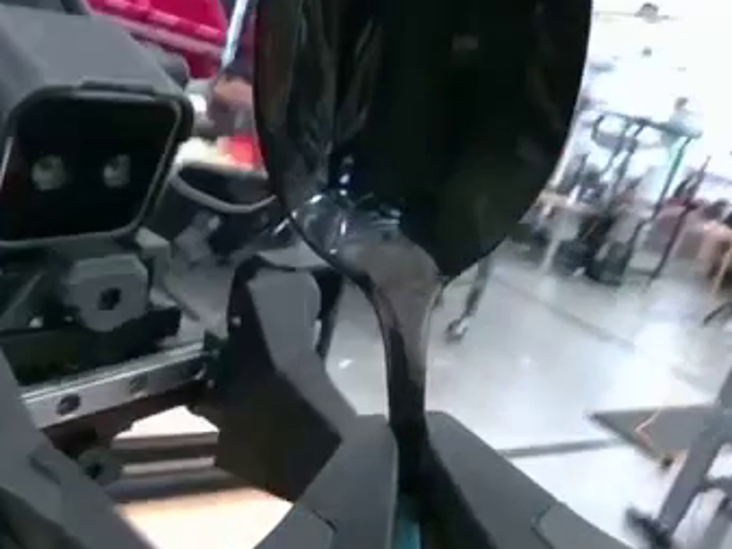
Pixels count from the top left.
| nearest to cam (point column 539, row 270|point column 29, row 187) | point column 29, row 187 |
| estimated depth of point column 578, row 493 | 2.24m |
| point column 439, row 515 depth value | 0.08m |
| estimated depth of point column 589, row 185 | 5.14m |
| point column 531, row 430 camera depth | 2.59m |
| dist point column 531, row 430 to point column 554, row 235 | 2.95m |
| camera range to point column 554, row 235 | 5.30m |
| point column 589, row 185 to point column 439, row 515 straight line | 5.34m |
